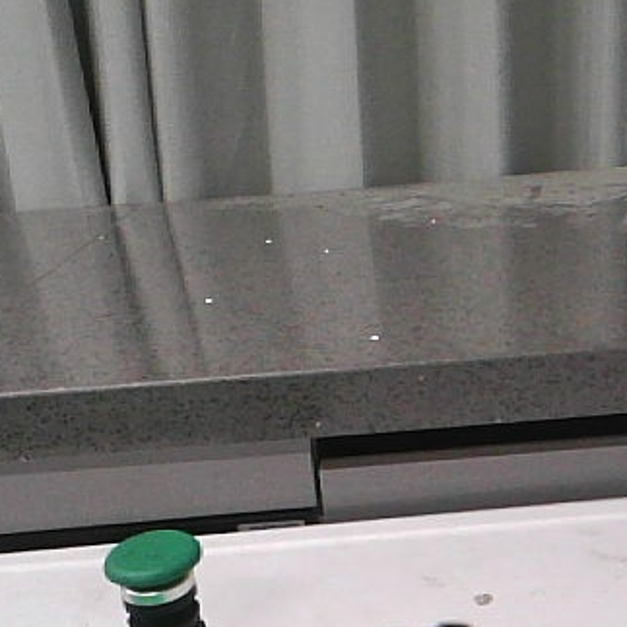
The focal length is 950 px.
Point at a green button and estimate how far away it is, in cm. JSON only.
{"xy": [156, 560], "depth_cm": 38.4}
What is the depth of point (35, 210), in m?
1.11
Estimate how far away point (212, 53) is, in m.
1.08
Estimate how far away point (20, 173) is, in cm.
110.0
